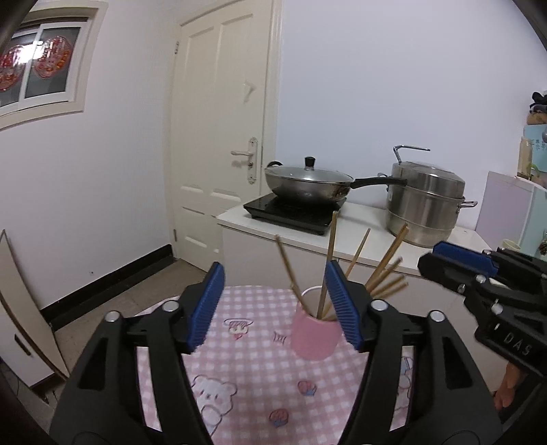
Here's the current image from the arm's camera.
What distance is the spot at pixel (232, 206) from the camera at?
Answer: about 49.8 inches
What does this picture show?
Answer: Black gripper fingers reach toward a pink cup of wooden utensils, with a lidded pan, a metal pot and a white door behind it.
How distant is the spot at pixel (390, 331) from the pink checked counter at (253, 370)?
Answer: about 11.5 inches
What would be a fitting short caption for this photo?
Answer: Robot gripper facing kitchen utensils
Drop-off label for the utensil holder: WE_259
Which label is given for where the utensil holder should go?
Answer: The utensil holder should go to WE_259.
Report the depth value at the spot at pixel (390, 331).
Answer: about 2.4 inches
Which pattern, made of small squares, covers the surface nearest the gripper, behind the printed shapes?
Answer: Checked
